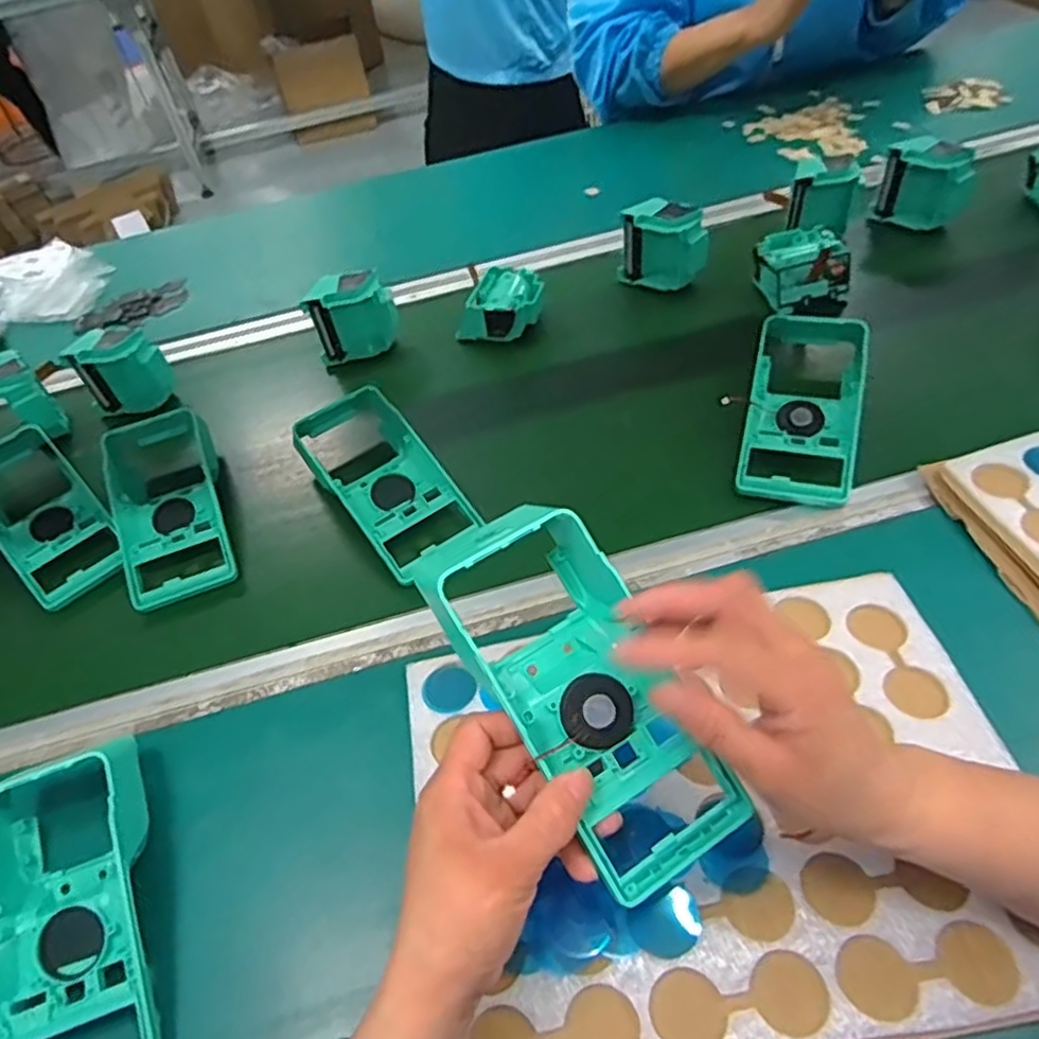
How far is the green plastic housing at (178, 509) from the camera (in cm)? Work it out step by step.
Opposite edges: (148, 418), (188, 599)
Actual size: about 15.4 cm
Apparent size = sqrt((188 - 148)^2 + (599 - 418)^2) = 185 px
Focal length: about 710 px
Depth = focal length * actual size / apparent size = 710 * 15.4 / 185 = 59.1 cm
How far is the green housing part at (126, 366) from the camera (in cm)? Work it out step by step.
Opposite edges: (92, 329), (157, 412)
Actual size: about 10.2 cm
Apparent size = sqrt((157 - 92)^2 + (412 - 329)^2) = 105 px
Depth = focal length * actual size / apparent size = 710 * 10.2 / 105 = 69.0 cm
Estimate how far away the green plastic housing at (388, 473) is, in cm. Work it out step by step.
Opposite edges: (325, 406), (437, 545)
Actual size: about 14.3 cm
Apparent size = sqrt((437 - 325)^2 + (545 - 406)^2) = 179 px
Depth = focal length * actual size / apparent size = 710 * 14.3 / 179 = 56.7 cm
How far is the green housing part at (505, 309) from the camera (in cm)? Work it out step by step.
Opposite edges: (465, 304), (543, 304)
Actual size: about 7.9 cm
Apparent size = 543 - 465 = 78 px
Depth = focal length * actual size / apparent size = 710 * 7.9 / 78 = 71.9 cm
